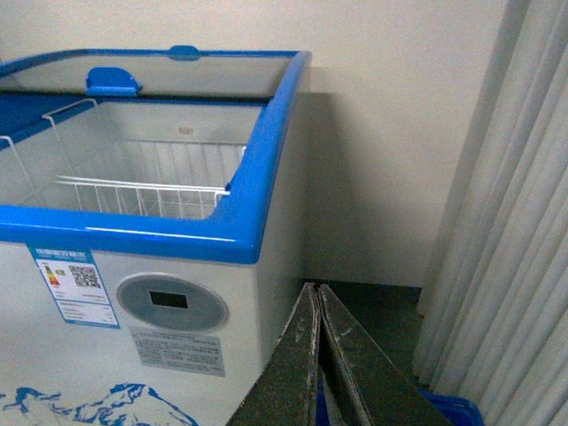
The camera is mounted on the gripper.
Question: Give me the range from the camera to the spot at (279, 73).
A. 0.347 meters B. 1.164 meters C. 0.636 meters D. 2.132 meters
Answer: C.

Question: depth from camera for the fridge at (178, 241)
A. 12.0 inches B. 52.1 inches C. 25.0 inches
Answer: A.

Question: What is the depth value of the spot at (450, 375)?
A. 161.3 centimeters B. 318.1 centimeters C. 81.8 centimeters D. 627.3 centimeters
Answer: C.

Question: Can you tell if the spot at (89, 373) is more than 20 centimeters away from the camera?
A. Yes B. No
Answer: A.

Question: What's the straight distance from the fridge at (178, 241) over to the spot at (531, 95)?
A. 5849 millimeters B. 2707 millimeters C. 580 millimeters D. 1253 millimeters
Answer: C.

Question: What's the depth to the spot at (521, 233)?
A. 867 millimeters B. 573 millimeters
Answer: B.

